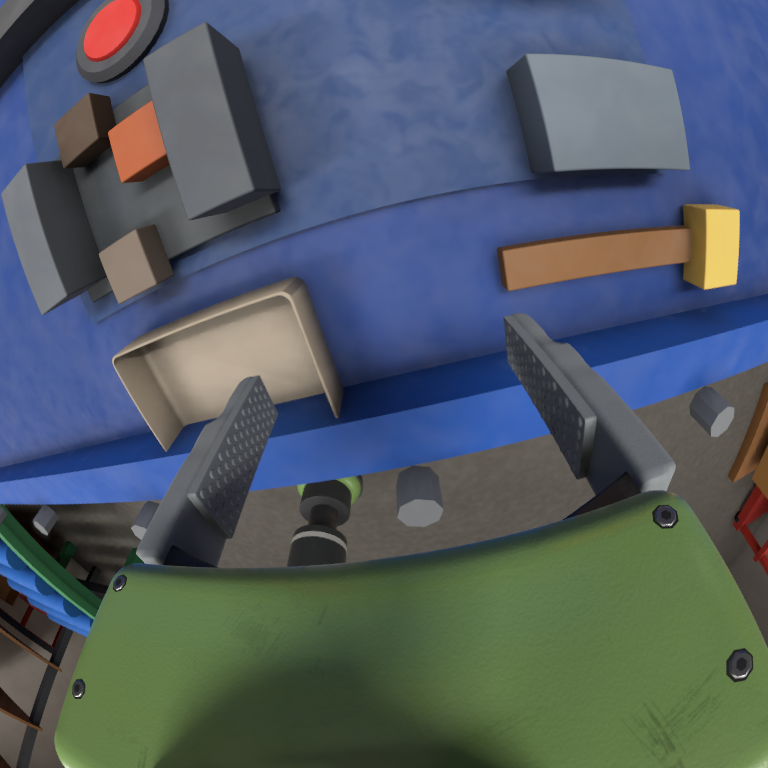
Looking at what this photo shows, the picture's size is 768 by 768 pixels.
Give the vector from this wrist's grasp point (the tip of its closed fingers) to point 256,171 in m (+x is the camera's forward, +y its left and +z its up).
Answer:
(0.035, 0.078, 0.124)

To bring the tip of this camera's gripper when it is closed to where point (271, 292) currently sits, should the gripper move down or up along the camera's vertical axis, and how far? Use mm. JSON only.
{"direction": "up", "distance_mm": 60}

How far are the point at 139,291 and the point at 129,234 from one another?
0.048m

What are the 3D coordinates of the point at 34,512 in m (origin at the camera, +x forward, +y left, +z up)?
(2.076, 3.414, -1.255)

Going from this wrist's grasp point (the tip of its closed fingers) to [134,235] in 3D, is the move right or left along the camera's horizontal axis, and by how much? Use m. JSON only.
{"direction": "left", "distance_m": 0.193}

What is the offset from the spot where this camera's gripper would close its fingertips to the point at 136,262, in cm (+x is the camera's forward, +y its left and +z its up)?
(7.5, 19.5, 9.0)

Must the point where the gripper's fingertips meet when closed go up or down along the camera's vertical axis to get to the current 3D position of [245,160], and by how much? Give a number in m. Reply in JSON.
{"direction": "up", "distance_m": 0.124}

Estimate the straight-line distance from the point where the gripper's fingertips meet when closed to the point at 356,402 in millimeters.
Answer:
165

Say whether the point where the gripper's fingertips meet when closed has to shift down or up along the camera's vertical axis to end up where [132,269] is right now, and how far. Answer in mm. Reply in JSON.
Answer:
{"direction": "up", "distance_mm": 85}

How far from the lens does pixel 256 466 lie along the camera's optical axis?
127mm

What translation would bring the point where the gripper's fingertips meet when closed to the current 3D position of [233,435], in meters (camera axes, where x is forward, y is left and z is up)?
(-0.030, 0.053, -0.025)

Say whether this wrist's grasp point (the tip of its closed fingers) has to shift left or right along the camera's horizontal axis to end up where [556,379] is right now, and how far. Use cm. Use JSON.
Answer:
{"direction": "right", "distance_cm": 4.9}

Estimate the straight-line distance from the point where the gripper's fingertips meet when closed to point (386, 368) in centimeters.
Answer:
18.1

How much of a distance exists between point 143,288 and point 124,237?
0.151 feet

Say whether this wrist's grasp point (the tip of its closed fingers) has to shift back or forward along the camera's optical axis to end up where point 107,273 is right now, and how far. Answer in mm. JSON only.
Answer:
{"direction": "forward", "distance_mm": 77}

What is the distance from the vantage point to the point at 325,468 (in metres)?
0.311

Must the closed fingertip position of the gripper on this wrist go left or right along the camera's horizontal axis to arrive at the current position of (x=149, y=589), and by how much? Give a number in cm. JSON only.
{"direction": "left", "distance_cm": 4.2}

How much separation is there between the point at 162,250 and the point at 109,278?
5.3 cm

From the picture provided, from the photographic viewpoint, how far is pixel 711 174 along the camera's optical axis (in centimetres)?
20.6

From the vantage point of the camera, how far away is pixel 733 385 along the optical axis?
52.09 inches
